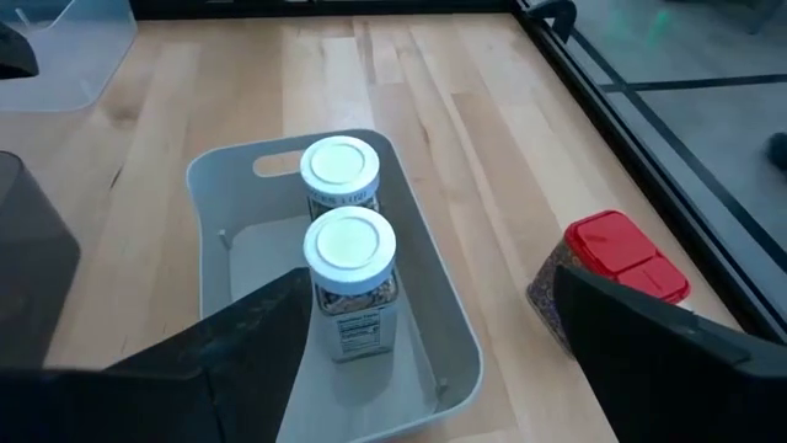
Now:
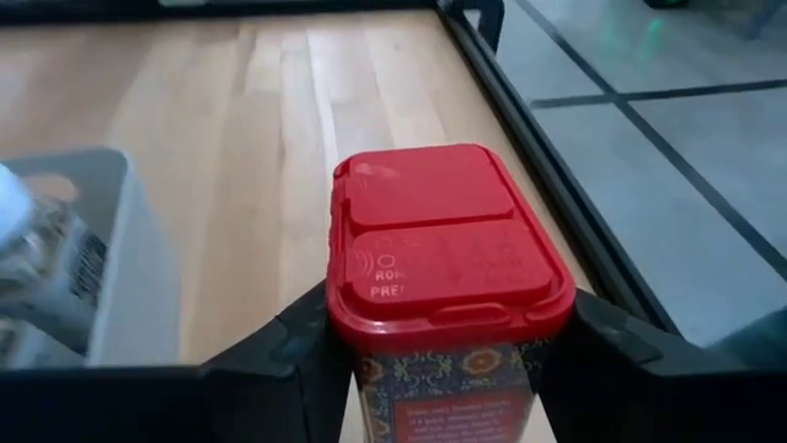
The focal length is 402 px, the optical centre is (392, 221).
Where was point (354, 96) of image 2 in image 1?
[468, 90]
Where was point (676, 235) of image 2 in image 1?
hidden
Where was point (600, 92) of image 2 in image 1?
[611, 82]
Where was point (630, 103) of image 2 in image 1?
[638, 93]
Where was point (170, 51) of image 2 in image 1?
[301, 44]
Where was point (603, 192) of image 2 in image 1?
hidden
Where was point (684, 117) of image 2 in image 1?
[688, 108]
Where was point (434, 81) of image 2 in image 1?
[528, 79]
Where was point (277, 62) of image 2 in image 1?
[394, 57]
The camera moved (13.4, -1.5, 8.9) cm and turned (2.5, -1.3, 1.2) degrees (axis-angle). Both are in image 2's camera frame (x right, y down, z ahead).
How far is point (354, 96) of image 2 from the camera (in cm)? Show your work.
Same point in image 1: (468, 90)
Lens distortion: small
Corrected for the turn = (468, 90) rotated by (-2.5, 1.3, -1.2) degrees = (474, 107)
Shift in x = 474 - 354 = 120 px
Pixels from centre = 474 - 392 = 82 px
Depth = (focal length * move right - pixels from centre * move ahead) / shift = (402 * 13.4 - 82 * 8.9) / 120 = (5386.8 - 729.8) / 120 = 4657 / 120 = 38.8 cm
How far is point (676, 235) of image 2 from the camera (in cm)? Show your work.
Same point in image 1: hidden, so can't triangulate
Estimated depth ~ 149.2 cm
